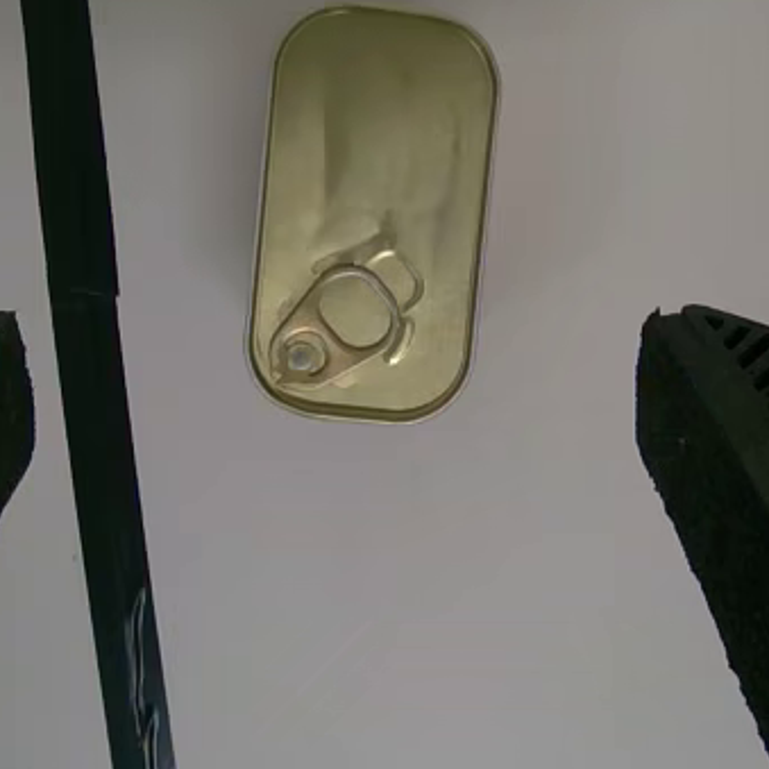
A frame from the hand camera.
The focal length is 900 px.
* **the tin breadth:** 5 cm
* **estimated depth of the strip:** 26 cm
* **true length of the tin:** 10 cm
